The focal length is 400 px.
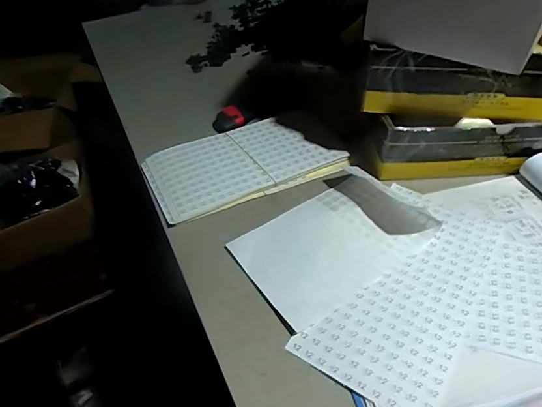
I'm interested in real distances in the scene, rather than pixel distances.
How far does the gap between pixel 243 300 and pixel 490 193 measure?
301 millimetres

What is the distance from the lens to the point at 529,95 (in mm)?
405

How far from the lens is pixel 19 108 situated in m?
0.974

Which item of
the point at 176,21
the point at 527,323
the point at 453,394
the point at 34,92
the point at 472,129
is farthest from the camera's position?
the point at 34,92

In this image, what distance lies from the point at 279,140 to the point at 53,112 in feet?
2.128

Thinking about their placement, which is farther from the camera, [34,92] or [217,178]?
[34,92]

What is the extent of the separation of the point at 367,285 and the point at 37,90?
3.397ft

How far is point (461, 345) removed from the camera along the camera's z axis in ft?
1.082

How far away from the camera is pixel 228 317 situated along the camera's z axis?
35.9 centimetres

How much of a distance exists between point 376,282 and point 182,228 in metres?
0.213

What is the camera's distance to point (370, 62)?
40.9 centimetres

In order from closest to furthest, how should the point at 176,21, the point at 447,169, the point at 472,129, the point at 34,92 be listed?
the point at 472,129, the point at 447,169, the point at 176,21, the point at 34,92

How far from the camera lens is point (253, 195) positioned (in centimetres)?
46.6

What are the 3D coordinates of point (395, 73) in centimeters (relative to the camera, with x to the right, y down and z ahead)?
(12.8, -13.3, 40.6)

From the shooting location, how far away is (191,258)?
40.7 centimetres

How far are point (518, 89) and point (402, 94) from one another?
11.2 centimetres

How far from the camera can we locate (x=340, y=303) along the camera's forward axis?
0.360 meters

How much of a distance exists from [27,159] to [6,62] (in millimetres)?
515

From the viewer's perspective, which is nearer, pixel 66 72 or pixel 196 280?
pixel 196 280

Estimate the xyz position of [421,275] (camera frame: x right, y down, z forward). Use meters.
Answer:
(0.143, 0.068, 0.377)

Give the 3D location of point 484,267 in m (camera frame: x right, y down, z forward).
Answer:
(0.204, 0.061, 0.379)

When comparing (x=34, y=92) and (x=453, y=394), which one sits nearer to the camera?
(x=453, y=394)

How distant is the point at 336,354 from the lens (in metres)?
0.330
